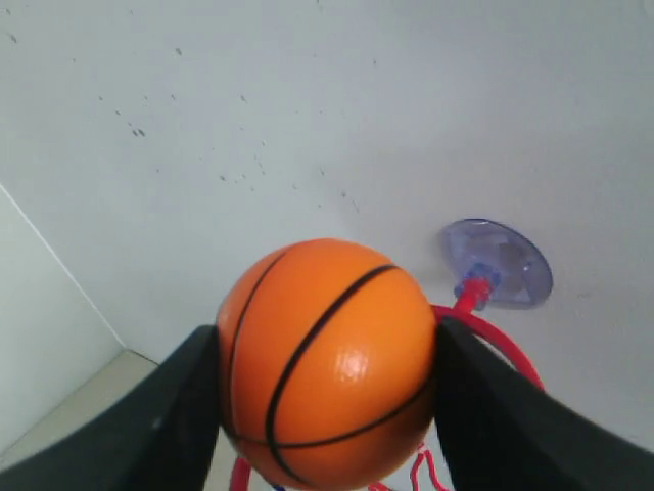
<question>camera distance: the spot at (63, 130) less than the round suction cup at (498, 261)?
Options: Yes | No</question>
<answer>No</answer>
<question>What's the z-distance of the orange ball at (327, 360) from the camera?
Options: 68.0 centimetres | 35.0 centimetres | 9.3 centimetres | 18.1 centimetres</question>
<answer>9.3 centimetres</answer>
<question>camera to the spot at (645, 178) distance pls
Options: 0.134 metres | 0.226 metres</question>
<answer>0.134 metres</answer>
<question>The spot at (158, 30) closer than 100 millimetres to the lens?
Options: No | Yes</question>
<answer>No</answer>
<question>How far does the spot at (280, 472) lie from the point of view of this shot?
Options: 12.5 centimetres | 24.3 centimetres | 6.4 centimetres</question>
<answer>6.4 centimetres</answer>
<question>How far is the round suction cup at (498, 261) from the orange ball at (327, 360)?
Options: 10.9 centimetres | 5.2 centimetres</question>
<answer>10.9 centimetres</answer>
